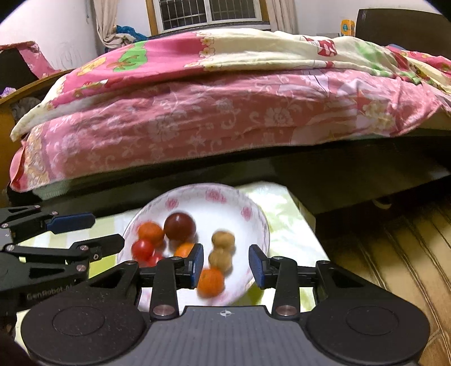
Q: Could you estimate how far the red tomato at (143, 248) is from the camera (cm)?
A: 22.5 cm
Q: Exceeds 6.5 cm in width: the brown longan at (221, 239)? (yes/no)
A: no
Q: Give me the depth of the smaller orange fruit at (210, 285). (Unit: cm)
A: 19.1 cm
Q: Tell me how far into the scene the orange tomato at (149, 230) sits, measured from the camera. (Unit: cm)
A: 24.7 cm
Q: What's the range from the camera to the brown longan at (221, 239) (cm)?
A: 23.0 cm
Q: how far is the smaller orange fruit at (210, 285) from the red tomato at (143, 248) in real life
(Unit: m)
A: 0.092 m
